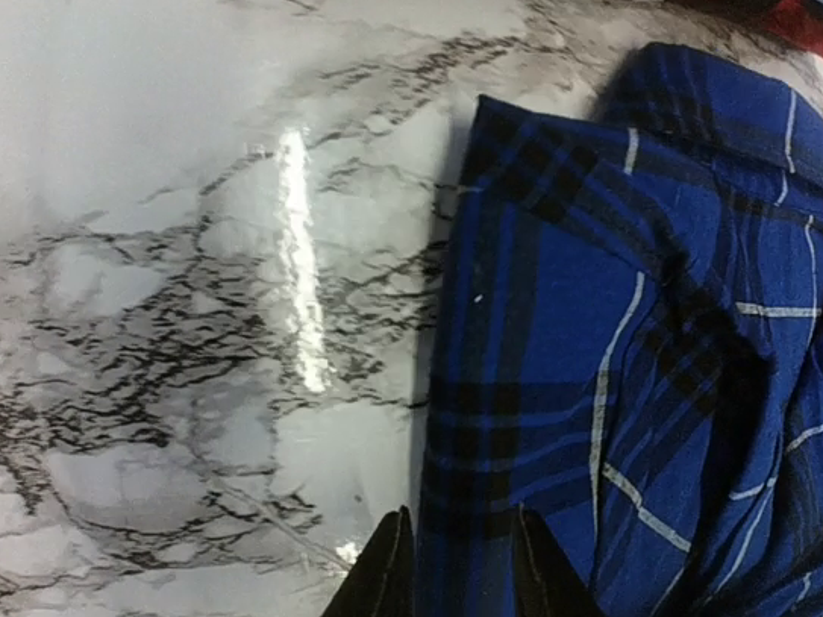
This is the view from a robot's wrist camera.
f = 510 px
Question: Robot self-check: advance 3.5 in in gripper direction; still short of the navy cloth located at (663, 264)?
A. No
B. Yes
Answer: A.

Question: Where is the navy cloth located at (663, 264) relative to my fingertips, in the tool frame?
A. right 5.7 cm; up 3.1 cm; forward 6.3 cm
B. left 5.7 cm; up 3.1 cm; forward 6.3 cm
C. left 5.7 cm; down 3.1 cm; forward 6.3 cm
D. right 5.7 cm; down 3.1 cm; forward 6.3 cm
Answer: A.

